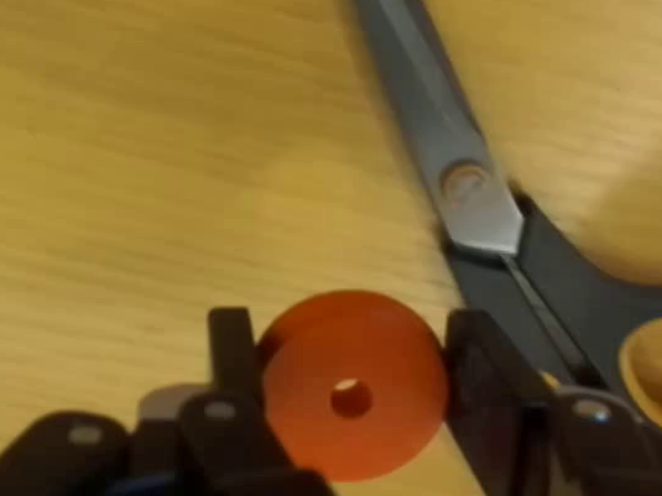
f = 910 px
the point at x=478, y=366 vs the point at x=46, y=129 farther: the point at x=46, y=129
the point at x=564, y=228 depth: 0.23 m
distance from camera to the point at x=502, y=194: 0.21 m
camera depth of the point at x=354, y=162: 0.21 m
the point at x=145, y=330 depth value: 0.22 m
